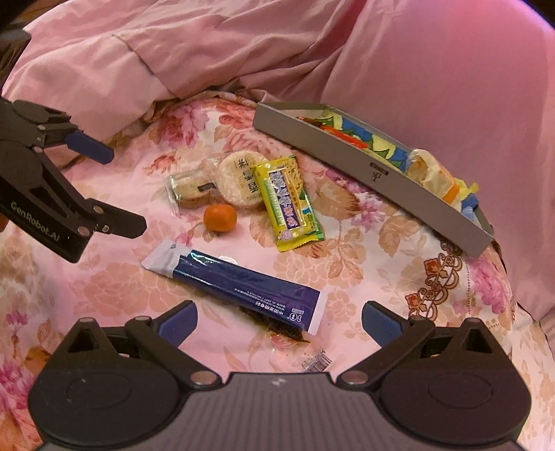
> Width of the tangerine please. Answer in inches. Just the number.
1.4
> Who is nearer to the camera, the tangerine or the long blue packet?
long blue packet
